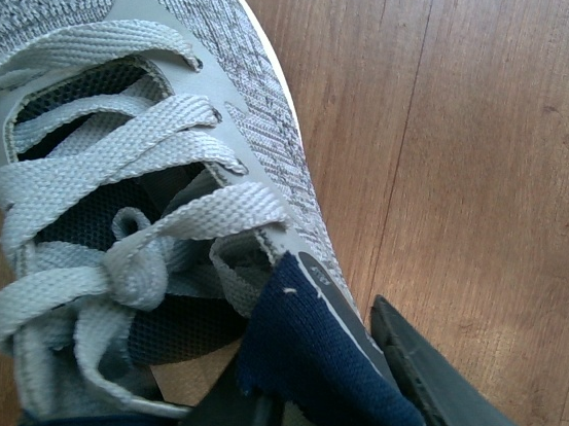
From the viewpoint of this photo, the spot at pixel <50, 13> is 90 mm away.
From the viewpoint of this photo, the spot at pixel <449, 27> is 168 mm away.
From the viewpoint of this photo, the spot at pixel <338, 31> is 161 mm away.
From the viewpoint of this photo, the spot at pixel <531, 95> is 175 mm away.
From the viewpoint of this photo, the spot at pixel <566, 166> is 180 mm away.
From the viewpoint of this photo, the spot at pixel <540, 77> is 175 mm away.
